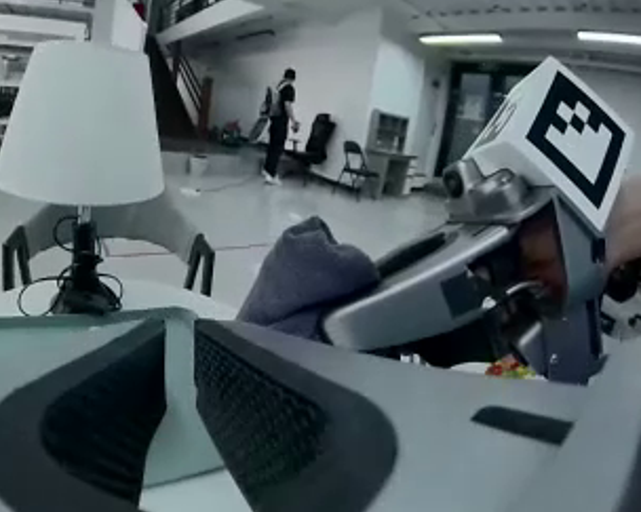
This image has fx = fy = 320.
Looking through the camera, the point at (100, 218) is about 30 in away.
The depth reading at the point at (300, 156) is 199 in.
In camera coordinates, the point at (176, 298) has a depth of 19 in.
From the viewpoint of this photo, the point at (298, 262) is 7 in away.
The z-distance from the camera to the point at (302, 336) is 7 in.
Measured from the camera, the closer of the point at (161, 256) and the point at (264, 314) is the point at (264, 314).
